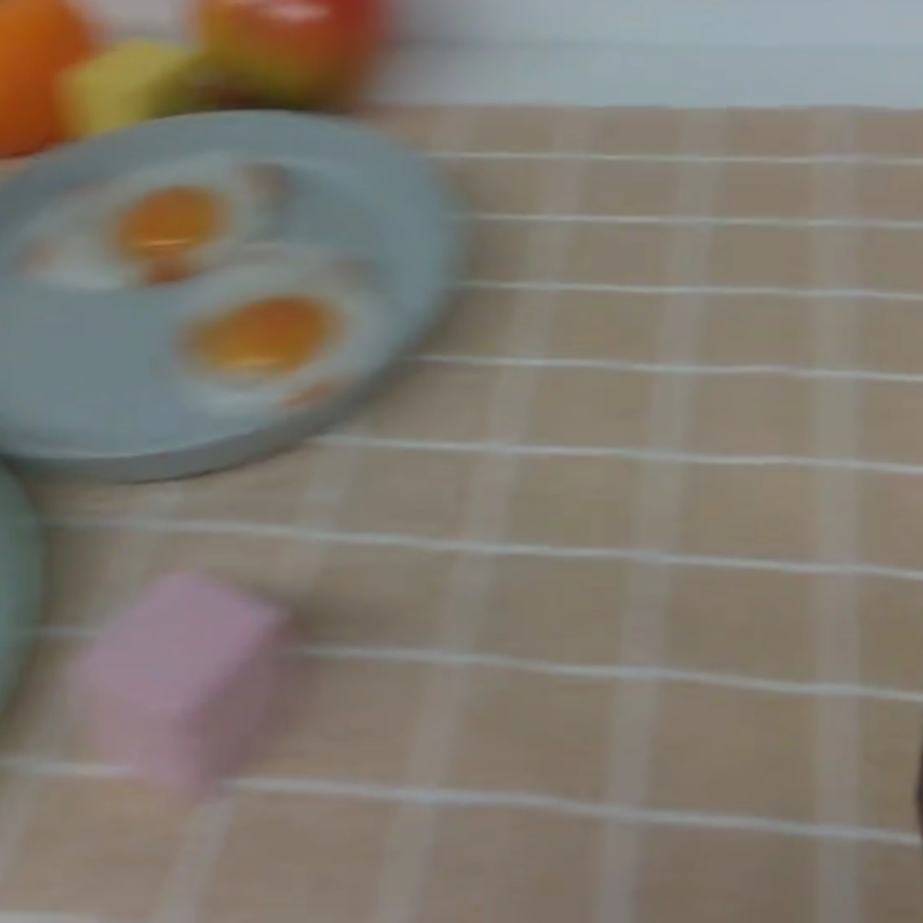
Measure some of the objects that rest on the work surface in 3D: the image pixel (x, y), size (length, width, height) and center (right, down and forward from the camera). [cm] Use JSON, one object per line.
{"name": "pink cube", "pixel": [185, 686], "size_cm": [4.0, 3.5, 3.6], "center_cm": [-6.4, 5.7, 37.4]}

